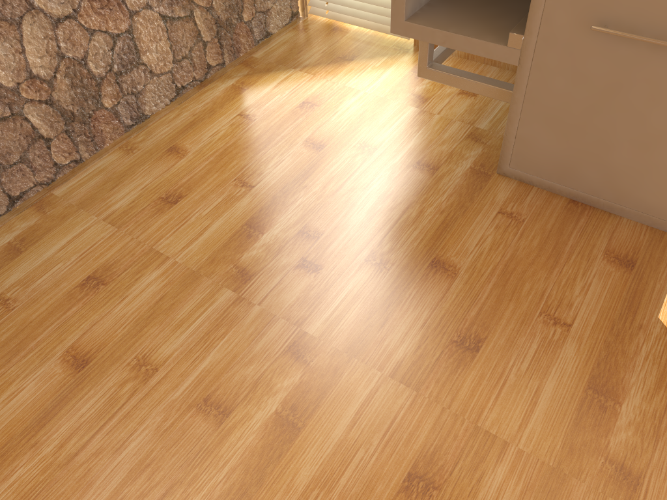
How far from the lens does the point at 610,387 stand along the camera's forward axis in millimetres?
1070

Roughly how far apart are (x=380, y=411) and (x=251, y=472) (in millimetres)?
253

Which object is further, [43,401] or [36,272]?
[36,272]

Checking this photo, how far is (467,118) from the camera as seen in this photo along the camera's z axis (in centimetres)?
168

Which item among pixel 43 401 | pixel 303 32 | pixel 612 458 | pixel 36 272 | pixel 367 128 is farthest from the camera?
pixel 303 32

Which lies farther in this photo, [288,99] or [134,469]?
[288,99]

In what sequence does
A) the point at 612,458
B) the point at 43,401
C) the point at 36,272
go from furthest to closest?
the point at 36,272 → the point at 43,401 → the point at 612,458

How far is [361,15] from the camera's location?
6.66ft

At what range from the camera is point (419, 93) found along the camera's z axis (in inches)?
70.1

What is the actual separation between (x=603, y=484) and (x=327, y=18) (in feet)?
5.91

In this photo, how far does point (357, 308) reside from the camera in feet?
4.01

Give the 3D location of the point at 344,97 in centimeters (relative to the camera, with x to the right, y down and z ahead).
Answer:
(4, -47, 179)

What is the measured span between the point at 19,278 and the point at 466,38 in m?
1.16

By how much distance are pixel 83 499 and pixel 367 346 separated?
0.57 m

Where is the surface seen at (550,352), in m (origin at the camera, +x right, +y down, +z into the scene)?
(0.42, 0.20, 1.13)

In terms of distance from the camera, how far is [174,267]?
52.4 inches

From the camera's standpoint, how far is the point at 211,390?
110 cm

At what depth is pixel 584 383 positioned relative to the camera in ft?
3.54

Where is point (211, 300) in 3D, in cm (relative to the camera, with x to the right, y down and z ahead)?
(-27, 11, 126)

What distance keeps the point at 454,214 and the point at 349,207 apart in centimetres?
26

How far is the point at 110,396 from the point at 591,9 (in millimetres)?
1192

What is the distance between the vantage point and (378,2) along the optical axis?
1.96 m

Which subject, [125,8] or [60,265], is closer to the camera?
[60,265]
